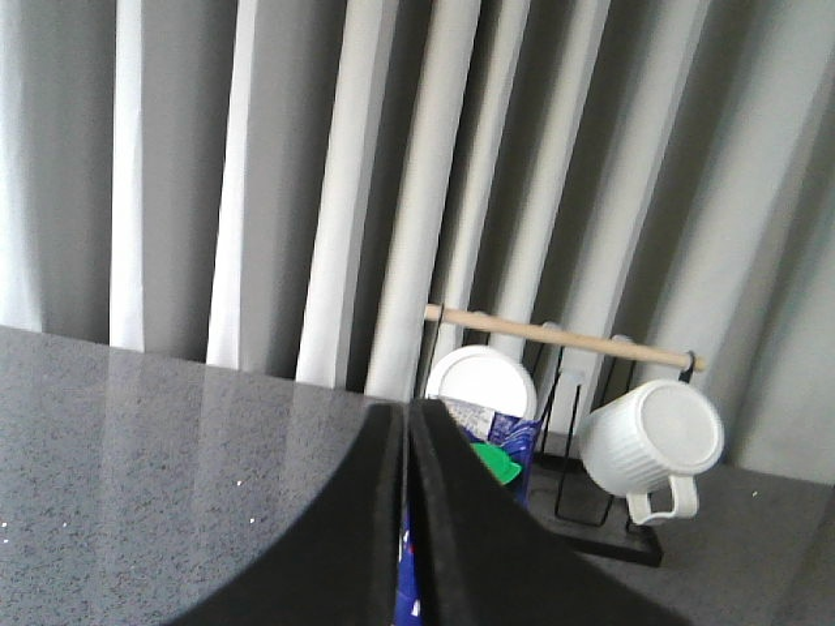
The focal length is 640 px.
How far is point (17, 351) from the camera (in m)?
0.706
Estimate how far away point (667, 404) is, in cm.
49.8
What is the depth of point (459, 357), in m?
0.512
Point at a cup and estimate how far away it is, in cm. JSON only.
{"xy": [654, 437], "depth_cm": 48.5}
